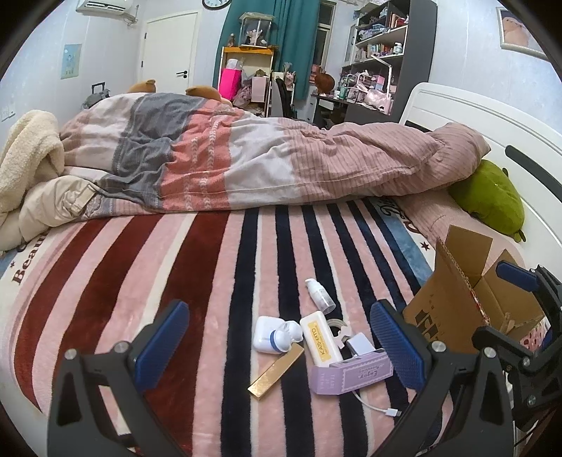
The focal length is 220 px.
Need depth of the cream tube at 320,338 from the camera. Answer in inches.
10.0 inches
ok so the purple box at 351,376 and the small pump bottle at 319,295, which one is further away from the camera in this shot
The small pump bottle
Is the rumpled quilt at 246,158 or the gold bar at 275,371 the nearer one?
The gold bar
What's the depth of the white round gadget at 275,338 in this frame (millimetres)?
235 millimetres
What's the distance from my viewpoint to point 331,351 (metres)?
0.239 metres
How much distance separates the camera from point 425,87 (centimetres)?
89.0 centimetres
